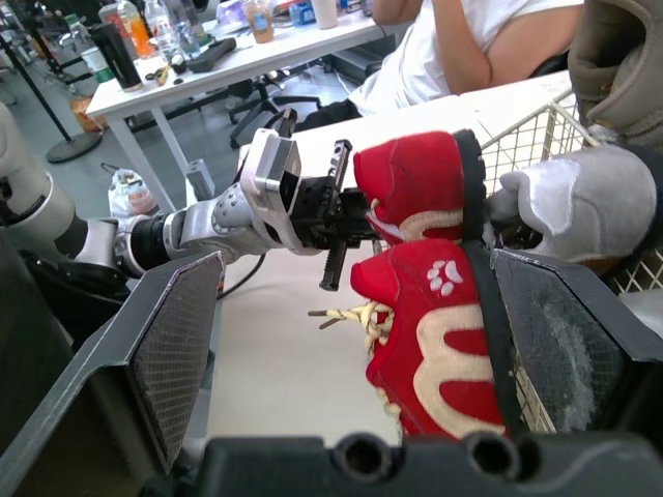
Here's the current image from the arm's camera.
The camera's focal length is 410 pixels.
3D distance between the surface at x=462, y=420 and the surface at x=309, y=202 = 178 mm.
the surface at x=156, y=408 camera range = 67 mm.
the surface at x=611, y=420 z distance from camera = 63 mm.
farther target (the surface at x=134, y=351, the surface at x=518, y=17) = The surface at x=518, y=17.
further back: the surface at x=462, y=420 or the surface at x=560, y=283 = The surface at x=462, y=420.
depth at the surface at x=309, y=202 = 297 mm.
